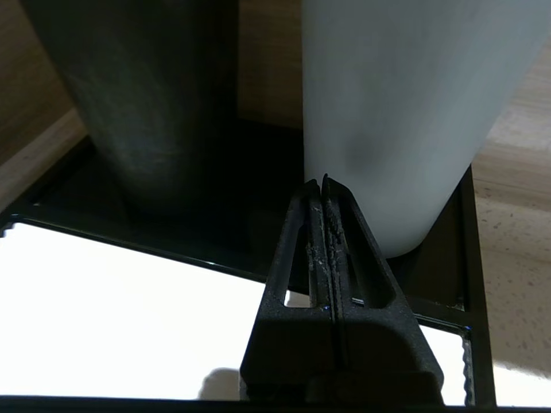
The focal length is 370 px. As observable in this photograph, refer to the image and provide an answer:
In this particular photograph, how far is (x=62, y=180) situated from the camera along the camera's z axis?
0.616ft

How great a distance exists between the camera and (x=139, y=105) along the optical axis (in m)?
0.129

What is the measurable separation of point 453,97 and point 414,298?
0.081 m

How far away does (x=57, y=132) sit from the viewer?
0.257 metres

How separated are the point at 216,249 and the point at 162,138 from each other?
51mm

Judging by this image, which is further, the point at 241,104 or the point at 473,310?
the point at 241,104

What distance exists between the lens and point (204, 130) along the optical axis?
149mm

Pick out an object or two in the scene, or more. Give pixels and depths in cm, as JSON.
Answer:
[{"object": "dark cup", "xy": [146, 104], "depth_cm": 12.9}, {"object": "white top panel", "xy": [95, 321], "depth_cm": 13.7}, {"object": "pale cup", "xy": [404, 115], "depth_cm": 10.6}]

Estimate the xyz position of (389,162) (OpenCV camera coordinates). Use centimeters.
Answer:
(3.7, -1.4, 12.1)

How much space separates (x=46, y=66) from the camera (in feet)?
0.806

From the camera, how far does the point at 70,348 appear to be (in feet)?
0.428

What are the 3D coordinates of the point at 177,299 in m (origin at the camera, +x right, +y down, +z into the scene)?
(-0.038, 0.036, 0.143)

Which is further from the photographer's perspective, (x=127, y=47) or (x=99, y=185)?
(x=99, y=185)

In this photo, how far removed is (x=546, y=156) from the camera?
194 mm

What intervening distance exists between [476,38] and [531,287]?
193mm

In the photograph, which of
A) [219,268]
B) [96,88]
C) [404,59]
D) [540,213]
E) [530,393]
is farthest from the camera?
[540,213]

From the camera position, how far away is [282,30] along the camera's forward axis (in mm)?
195

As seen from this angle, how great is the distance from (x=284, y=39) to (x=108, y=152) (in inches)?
4.28
